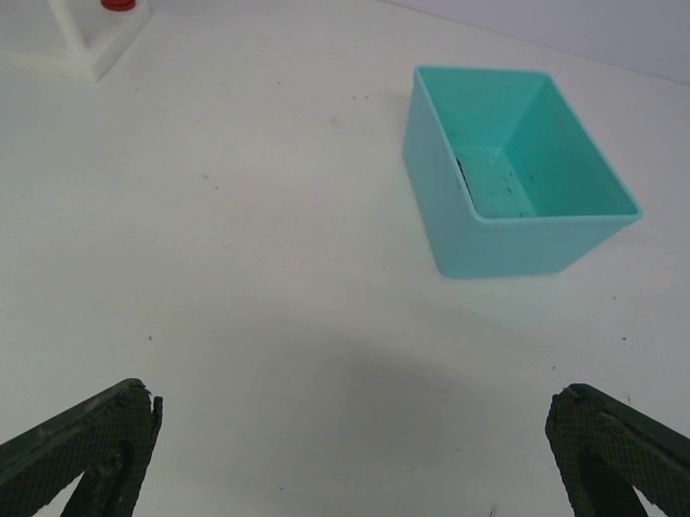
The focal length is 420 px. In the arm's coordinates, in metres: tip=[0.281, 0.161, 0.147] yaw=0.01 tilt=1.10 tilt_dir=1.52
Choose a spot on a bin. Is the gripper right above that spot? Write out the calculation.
Bin: at (491, 246)
Spot straight below the gripper: (316, 491)
Error right in the picture ≈ 0.094 m
Error up in the picture ≈ 0.122 m
Picture right, in the arm's axes = (cos(yaw), sin(yaw)) = (cos(0.01), sin(0.01)) = (1.000, 0.010)
Picture up, in the arm's axes = (-sin(yaw), cos(yaw)) = (-0.010, 1.000)
Move = error right · picture right + error up · picture up = 0.094 · (1.000, 0.010) + 0.122 · (-0.010, 1.000) = (0.093, 0.123) m
New position = tip + move = (0.281, 0.161) + (0.093, 0.123) = (0.374, 0.284) m
Length of the move = √(0.093² + 0.123²) = 0.154 m
Lined up (within 0.02 m)? 0.154 ≥ 0.02, so no
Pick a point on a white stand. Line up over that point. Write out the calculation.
White stand: at (70, 44)
Spot straight below the gripper: (316, 491)
Error right in the picture ≈ -0.213 m
Error up in the picture ≈ 0.309 m
Picture right, in the arm's axes = (cos(yaw), sin(yaw)) = (cos(0.01), sin(0.01)) = (1.000, 0.010)
Picture up, in the arm's axes = (-sin(yaw), cos(yaw)) = (-0.010, 1.000)
Move = error right · picture right + error up · picture up = -0.213 · (1.000, 0.010) + 0.309 · (-0.010, 1.000) = (-0.216, 0.307) m
New position = tip + move = (0.281, 0.161) + (-0.216, 0.307) = (0.065, 0.468) m
Length of the move = √((-0.216)² + 0.307²) = 0.375 m
Lined up already (within 0.02 m)? 0.375 ≥ 0.02, so no
